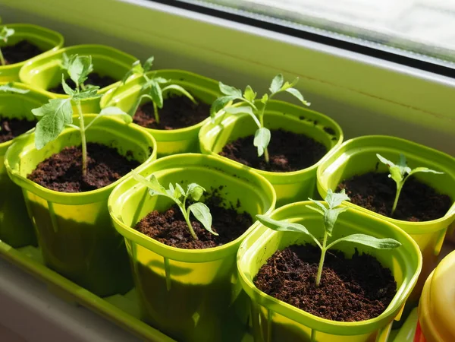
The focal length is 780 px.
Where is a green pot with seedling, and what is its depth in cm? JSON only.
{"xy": [80, 195], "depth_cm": 38.6}
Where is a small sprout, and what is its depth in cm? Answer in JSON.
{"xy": [329, 227], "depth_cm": 34.8}
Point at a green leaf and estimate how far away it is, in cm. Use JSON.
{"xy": [369, 242], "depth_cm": 34.4}
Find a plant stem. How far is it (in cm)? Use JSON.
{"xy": [83, 139], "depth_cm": 42.2}
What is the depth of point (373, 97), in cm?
43.8
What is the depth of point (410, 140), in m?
0.434
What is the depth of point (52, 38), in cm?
55.9
